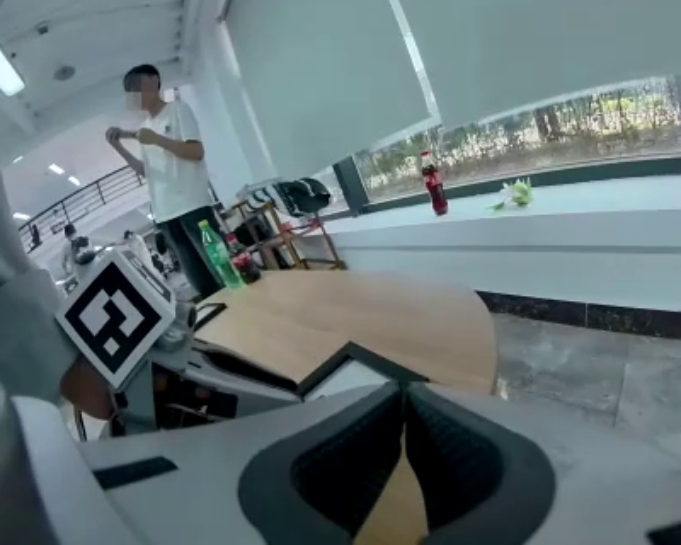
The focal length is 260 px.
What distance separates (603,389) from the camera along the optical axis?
1.323 ft

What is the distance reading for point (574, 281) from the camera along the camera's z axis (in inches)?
21.48

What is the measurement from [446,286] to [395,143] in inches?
48.23

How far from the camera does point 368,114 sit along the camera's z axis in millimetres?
1132

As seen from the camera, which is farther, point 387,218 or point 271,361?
point 387,218

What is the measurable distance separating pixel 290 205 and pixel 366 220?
0.442 m

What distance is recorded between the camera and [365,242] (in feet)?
4.401

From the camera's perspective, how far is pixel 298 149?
1820 millimetres

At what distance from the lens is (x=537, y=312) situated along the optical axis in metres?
0.702

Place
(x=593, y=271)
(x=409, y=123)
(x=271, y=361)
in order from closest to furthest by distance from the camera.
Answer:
(x=271, y=361)
(x=593, y=271)
(x=409, y=123)

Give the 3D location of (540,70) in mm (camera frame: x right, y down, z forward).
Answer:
(558, -606, 476)

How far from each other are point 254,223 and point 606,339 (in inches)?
97.13

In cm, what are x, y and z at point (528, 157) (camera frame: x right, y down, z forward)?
(72.1, -45.7, 77.2)

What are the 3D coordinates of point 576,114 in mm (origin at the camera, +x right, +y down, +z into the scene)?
(780, -548, 547)

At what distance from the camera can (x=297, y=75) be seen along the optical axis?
140.9 cm

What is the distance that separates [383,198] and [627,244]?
135.6 centimetres

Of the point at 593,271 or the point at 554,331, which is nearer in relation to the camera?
the point at 593,271

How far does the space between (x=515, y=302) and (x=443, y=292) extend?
2.151 feet

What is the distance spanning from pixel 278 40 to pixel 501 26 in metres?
1.507

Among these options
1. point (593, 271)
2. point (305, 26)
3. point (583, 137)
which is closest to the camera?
point (593, 271)

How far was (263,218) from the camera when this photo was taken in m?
2.333

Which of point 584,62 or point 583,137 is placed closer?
point 584,62

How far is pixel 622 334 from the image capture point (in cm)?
46.3
